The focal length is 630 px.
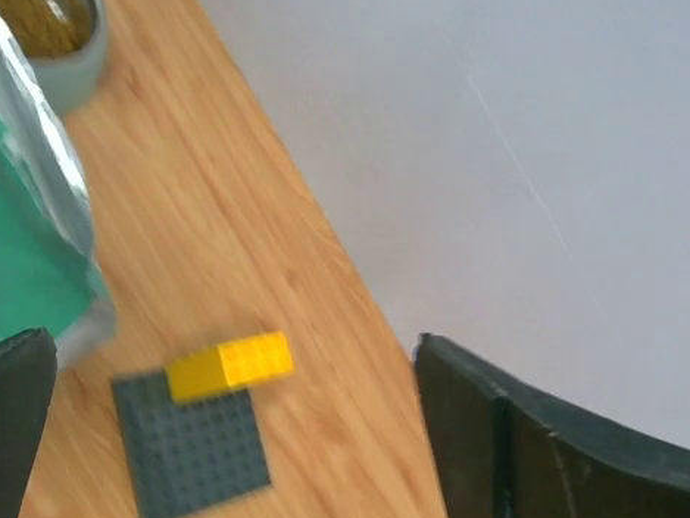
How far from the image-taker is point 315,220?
71.7 centimetres

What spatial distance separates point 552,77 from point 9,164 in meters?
0.442

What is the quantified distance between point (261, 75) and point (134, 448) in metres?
0.416

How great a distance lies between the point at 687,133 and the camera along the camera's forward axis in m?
0.478

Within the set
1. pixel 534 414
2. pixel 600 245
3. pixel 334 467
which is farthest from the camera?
pixel 334 467

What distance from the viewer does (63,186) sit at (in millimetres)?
170

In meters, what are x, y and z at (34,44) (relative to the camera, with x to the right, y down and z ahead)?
(-0.278, -0.192, 0.536)

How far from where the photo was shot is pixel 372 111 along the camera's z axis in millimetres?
629

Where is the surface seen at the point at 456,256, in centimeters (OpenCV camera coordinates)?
(10.7, -0.2, 64.3)

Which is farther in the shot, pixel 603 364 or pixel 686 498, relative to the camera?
pixel 603 364

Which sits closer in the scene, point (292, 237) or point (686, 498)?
point (686, 498)

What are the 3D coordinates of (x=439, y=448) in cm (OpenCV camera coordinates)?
(1.9, 4.0, 13.6)

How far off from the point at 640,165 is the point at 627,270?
0.090 m

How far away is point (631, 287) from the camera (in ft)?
1.805

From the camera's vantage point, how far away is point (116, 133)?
0.589m

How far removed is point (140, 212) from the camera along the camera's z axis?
22.90 inches

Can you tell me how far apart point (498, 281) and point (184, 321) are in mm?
300

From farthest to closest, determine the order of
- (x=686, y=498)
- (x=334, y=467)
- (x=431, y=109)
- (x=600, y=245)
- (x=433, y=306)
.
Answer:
(x=433, y=306), (x=334, y=467), (x=431, y=109), (x=600, y=245), (x=686, y=498)

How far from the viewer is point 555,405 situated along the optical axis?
0.100m

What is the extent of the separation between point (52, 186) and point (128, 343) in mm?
393

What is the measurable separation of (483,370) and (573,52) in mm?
445

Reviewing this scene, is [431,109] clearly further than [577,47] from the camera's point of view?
Yes

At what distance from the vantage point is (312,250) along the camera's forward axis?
2.303 feet
